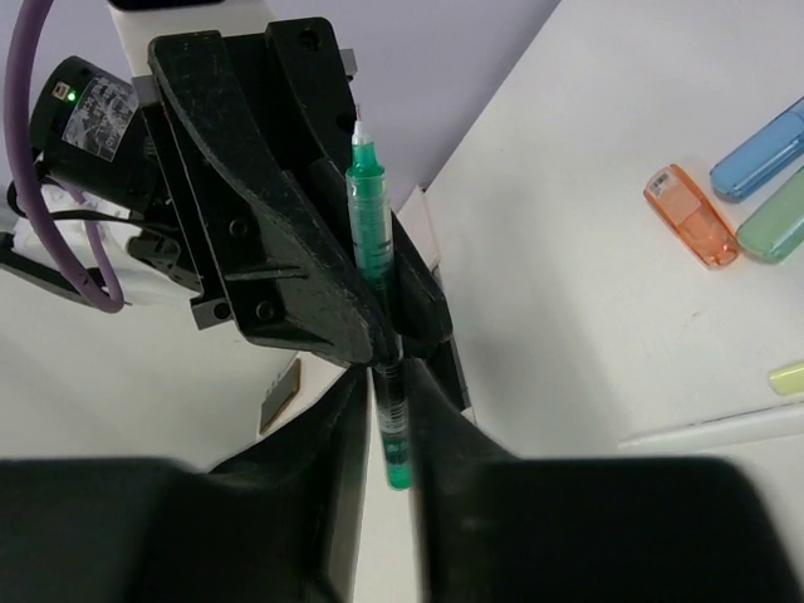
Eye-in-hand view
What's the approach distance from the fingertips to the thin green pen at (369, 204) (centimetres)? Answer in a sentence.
The approach depth from the fingertips to the thin green pen at (369, 204) is about 1.1 cm.

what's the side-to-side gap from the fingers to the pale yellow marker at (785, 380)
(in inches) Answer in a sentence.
The lateral move that lines the hand up with the pale yellow marker at (785, 380) is 7.1 in to the right.

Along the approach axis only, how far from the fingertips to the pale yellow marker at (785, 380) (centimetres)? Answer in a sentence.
To be level with the pale yellow marker at (785, 380), the gripper must still advance 3.7 cm.

